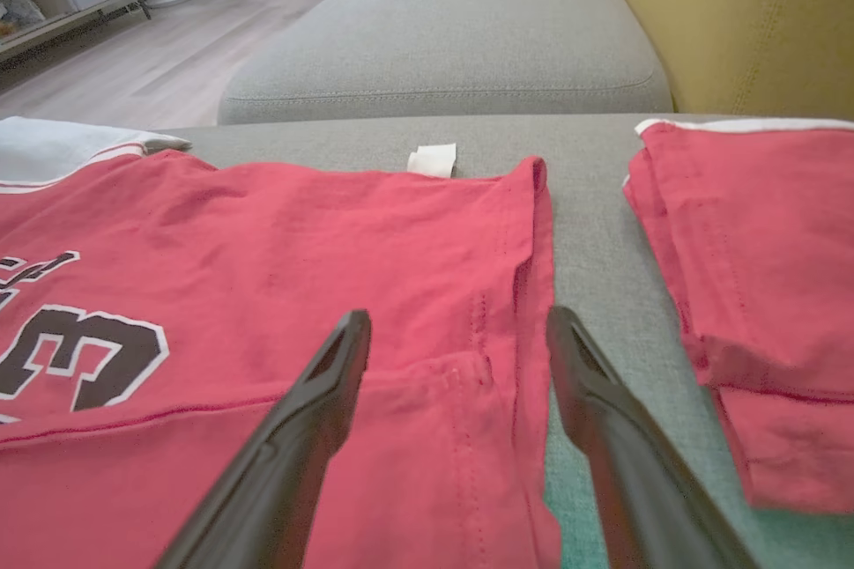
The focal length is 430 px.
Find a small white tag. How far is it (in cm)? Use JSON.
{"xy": [432, 160], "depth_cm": 25.9}
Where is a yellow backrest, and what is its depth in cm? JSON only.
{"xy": [811, 23], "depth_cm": 34.6}
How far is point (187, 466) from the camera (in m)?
0.138
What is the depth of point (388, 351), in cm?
16.5
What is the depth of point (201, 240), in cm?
21.5
